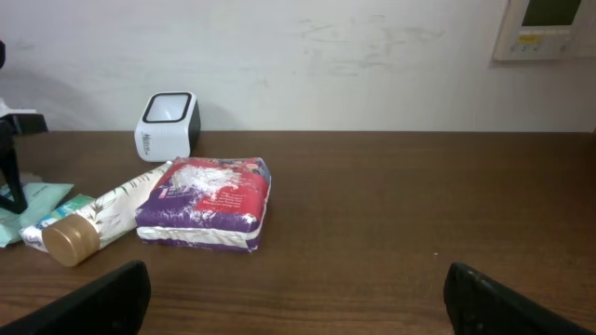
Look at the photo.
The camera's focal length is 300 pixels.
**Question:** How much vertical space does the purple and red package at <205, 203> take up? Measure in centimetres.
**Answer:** About 6.4 centimetres.

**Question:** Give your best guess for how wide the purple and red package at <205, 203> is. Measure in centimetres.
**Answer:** About 13.0 centimetres.

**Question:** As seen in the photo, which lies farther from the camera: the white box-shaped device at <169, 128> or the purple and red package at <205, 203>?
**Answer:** The white box-shaped device.

